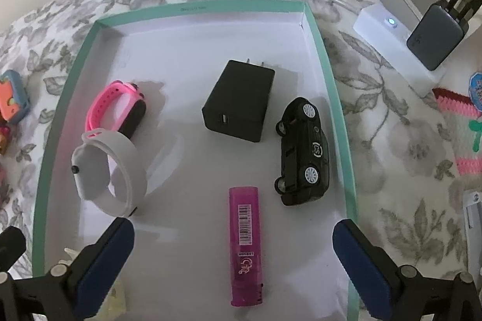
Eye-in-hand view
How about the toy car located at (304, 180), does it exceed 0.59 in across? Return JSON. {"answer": true}
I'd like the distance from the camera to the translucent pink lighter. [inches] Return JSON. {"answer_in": 6}
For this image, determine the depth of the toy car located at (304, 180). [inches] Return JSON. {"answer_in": 5}
